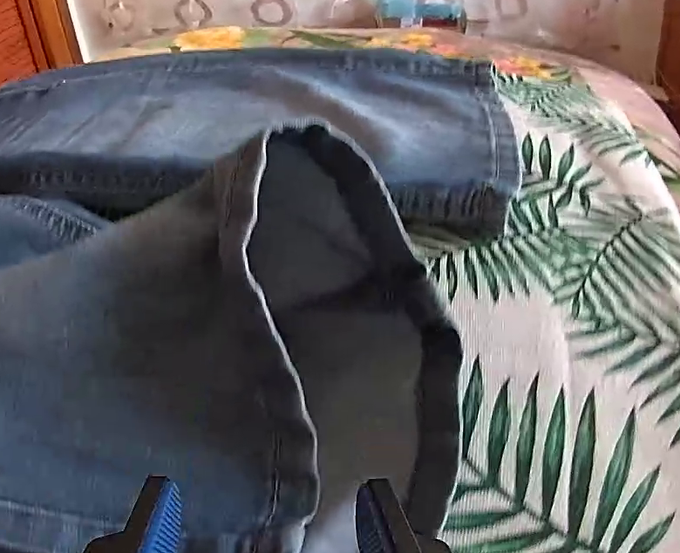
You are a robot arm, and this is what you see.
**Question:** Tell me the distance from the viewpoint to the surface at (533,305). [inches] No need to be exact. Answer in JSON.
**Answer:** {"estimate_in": 8}

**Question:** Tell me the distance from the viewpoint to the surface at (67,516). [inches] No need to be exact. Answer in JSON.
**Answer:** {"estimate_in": 5}

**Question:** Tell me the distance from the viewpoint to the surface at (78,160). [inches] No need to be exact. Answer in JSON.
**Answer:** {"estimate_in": 10}

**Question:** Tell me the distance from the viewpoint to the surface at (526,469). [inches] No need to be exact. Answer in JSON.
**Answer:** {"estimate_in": 6}

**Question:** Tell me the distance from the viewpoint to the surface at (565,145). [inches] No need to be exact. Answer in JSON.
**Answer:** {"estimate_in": 12}

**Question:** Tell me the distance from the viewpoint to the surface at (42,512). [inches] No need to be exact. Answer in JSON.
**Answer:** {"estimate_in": 5}

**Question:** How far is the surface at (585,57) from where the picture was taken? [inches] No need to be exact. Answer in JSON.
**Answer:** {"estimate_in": 72}

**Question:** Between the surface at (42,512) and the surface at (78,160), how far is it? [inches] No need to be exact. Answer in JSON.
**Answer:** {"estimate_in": 7}

